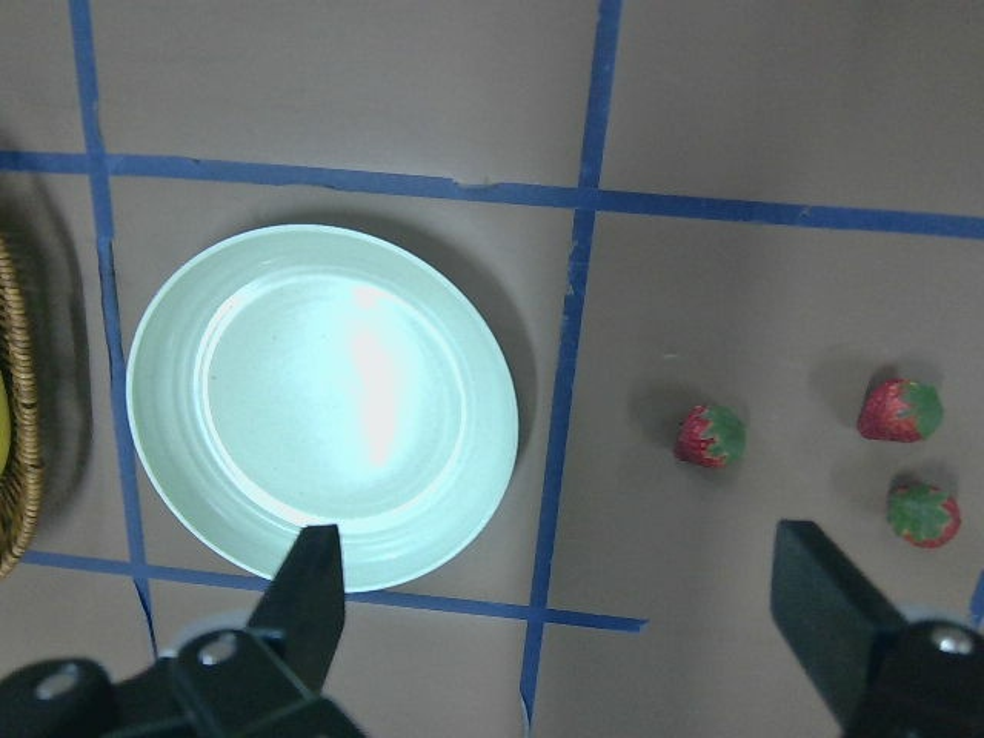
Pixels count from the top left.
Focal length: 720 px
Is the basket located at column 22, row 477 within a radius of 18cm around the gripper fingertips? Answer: No.
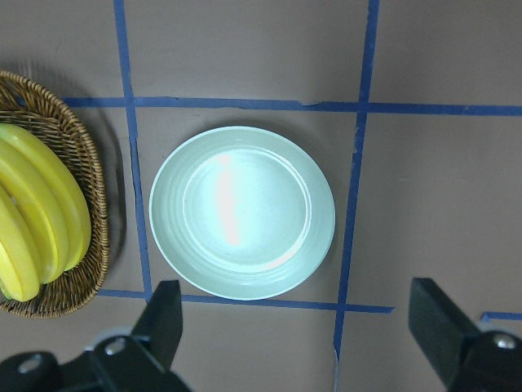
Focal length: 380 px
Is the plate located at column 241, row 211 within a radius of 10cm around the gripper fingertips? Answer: No.
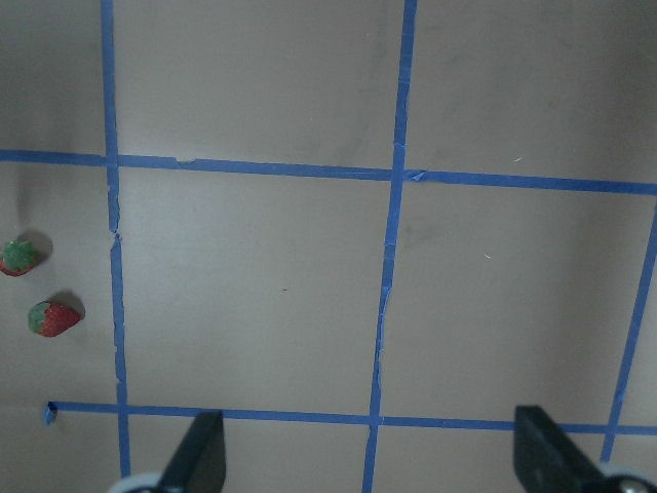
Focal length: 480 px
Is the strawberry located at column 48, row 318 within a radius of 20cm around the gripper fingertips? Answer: No.
